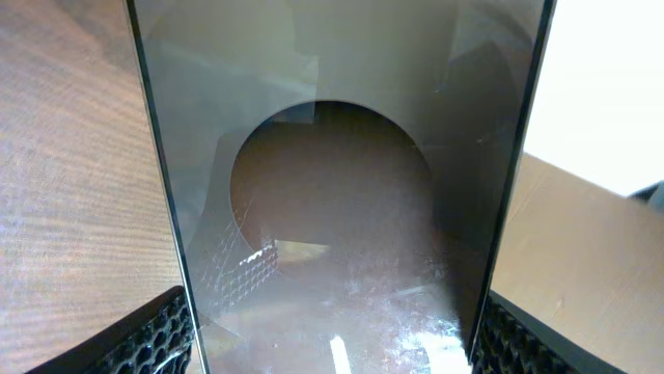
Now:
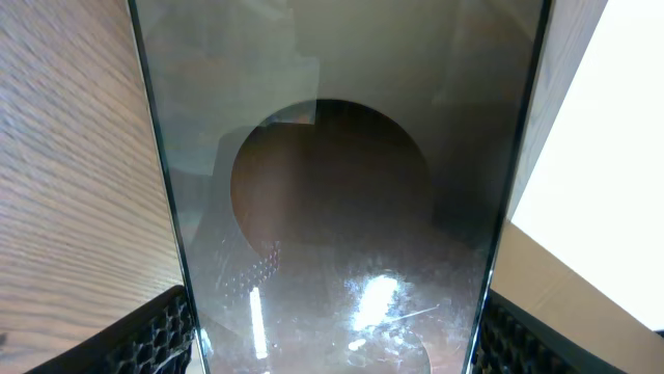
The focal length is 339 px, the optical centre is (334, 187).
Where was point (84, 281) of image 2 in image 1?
[144, 299]
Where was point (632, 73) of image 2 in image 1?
out of view
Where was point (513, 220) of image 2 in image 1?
hidden
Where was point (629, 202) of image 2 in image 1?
[578, 94]
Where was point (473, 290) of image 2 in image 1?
moved
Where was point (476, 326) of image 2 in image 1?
moved
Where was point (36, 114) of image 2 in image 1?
[81, 200]
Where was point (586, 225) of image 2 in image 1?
[550, 123]
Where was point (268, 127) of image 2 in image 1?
moved
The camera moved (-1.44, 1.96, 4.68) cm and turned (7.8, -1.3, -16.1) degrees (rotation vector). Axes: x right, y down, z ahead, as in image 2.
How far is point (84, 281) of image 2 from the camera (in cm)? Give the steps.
In image 1: (144, 299)
Lens distortion: small
Without the rotation = (144, 299) rotated by (-7.8, 1.3, 16.1) degrees = (115, 291)
Parallax in x = 115 - 84 = 31 px
Pixels from centre = 115 - 334 = -219 px
Depth = (focal length * move right - pixels from centre * move ahead) / parallax = (339 * (-1.44) - (-219) * 4.68) / 31 = (-488.16 - (-1024.92)) / 31 = 536.76 / 31 = 17.3 cm
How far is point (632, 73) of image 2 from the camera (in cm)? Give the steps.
In image 1: out of view, so can't triangulate
Depth by eye ~ 38.3 cm
